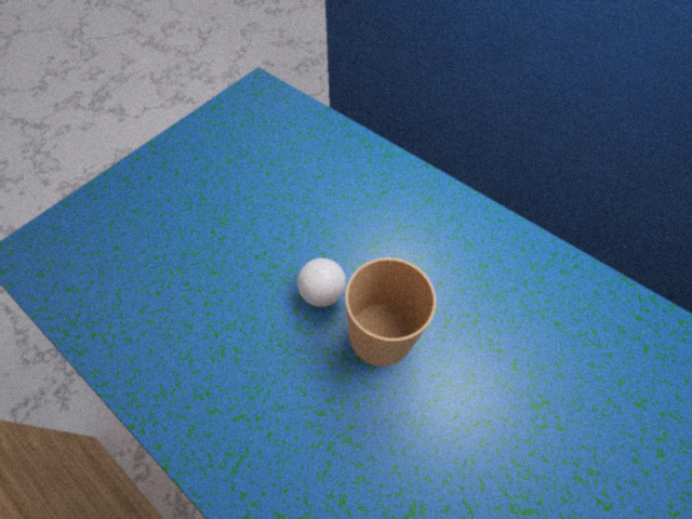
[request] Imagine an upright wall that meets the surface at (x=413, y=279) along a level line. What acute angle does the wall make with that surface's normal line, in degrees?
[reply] Roughly 88 deg
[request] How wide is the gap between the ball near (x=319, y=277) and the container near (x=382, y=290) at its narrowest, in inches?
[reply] Roughly 0.9 in
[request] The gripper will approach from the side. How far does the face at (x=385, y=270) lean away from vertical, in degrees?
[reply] Roughly 2 deg
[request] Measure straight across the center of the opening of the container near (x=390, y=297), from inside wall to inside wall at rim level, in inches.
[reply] Roughly 3.5 in
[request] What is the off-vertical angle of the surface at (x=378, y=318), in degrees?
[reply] Roughly 90 deg
